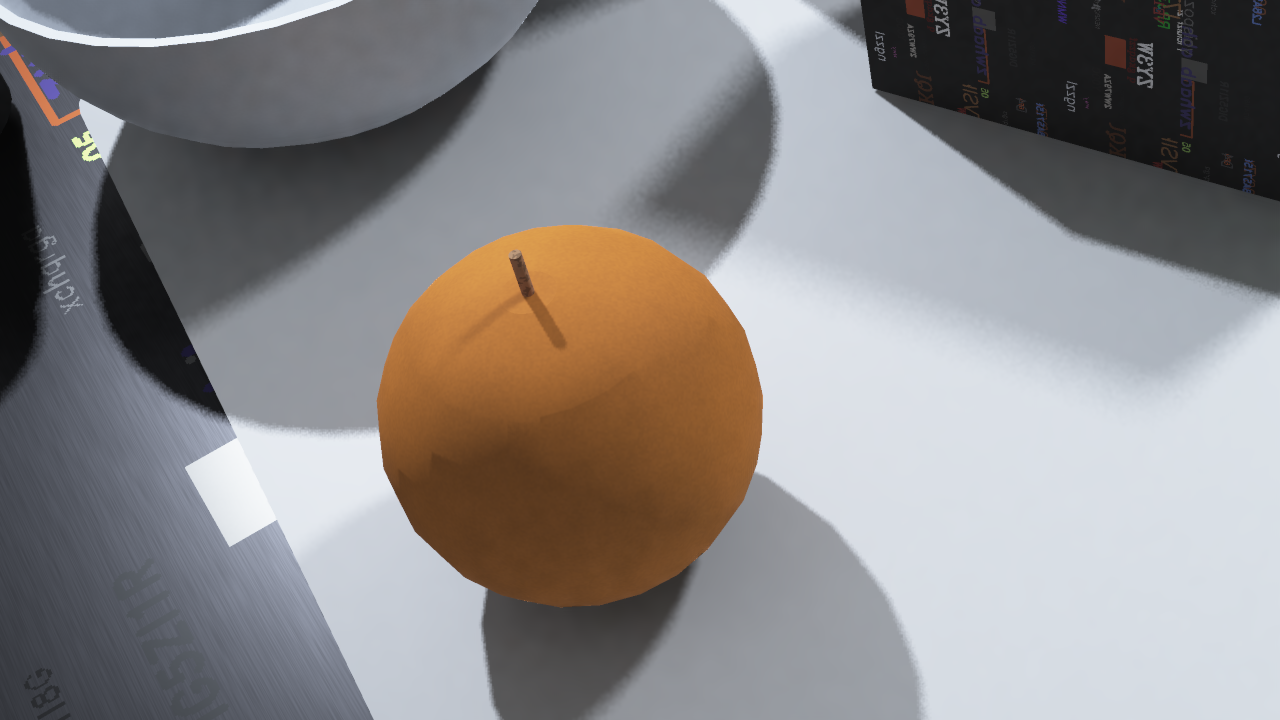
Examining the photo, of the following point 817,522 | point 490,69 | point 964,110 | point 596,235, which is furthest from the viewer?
point 490,69

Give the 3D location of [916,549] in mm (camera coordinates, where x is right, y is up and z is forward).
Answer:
(57, -39, 376)

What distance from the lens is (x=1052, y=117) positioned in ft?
1.454

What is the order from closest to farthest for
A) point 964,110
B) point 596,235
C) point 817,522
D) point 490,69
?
1. point 596,235
2. point 817,522
3. point 964,110
4. point 490,69

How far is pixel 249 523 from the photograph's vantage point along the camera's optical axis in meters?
0.418

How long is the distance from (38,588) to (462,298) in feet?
0.455

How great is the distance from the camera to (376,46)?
0.437 metres

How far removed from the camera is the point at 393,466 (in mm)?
355

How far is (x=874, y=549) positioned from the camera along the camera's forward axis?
1.241ft

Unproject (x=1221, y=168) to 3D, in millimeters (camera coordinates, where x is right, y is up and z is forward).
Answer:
(134, 44, 423)

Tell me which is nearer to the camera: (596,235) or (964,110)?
(596,235)

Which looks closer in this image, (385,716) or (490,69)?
(385,716)

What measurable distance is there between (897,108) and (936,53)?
2.2cm

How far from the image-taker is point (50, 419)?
0.454 metres

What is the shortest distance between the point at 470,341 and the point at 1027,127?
17.5cm

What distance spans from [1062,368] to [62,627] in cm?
22.9

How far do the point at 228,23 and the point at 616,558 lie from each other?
0.886ft

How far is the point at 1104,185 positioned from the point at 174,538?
0.763 feet

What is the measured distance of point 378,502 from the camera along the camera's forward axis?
1.358ft

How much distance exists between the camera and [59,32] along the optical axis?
17.31 inches

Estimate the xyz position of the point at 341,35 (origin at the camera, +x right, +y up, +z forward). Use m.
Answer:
(-0.070, 0.076, 0.430)

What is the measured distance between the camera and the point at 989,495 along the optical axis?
381 millimetres

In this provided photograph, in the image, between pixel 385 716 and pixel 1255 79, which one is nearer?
pixel 385 716
